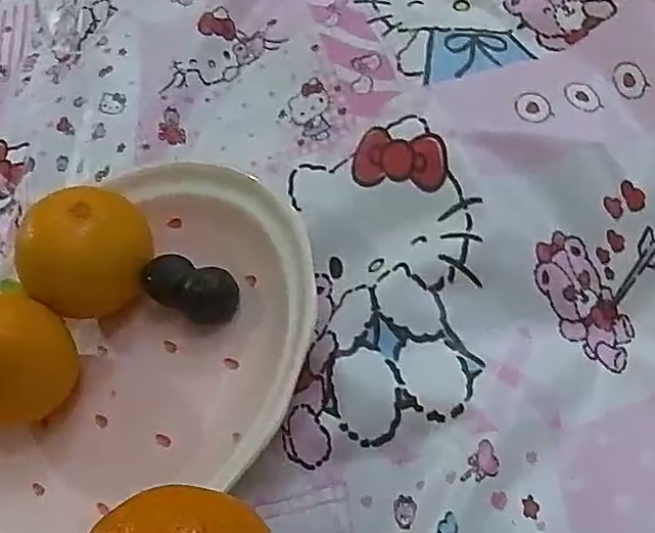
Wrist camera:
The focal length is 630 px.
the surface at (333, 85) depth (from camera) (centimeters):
29.9
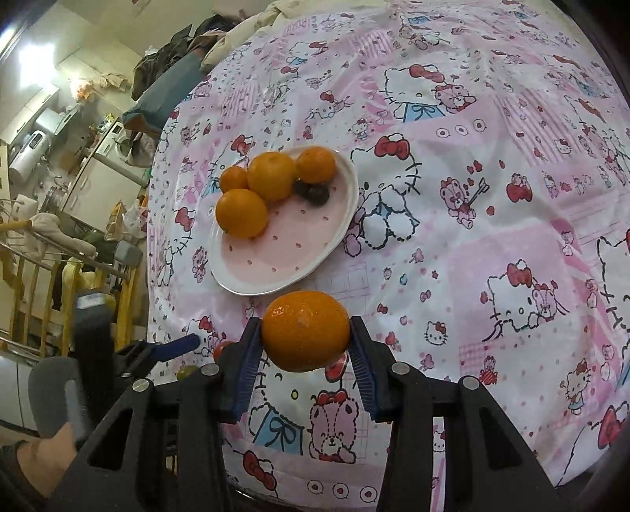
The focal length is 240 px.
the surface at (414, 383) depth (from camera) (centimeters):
6.6
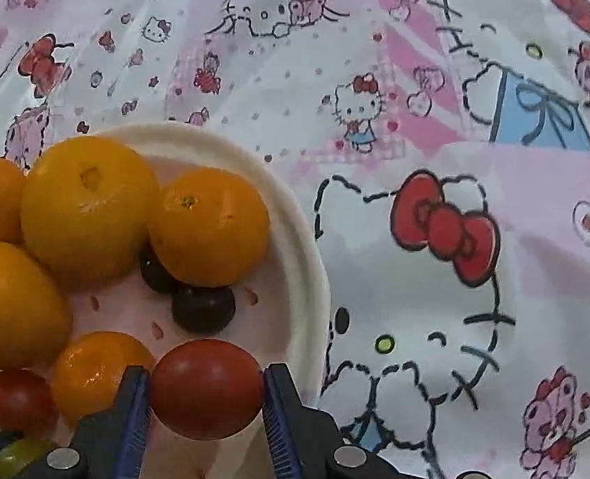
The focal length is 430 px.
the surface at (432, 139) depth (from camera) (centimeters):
16.4
